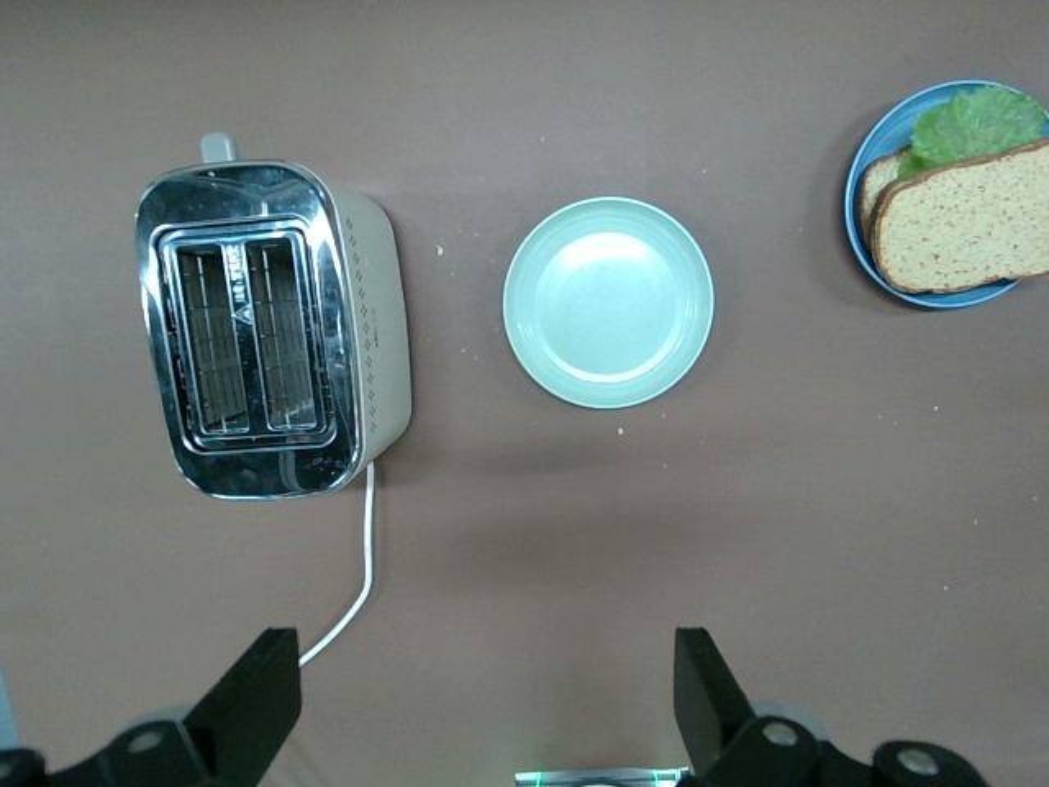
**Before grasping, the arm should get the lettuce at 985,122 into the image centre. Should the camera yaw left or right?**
Right

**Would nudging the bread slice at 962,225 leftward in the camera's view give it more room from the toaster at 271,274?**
No

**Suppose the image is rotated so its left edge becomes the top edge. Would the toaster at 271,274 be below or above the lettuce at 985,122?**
Above

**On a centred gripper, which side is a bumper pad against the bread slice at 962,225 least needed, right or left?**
Left

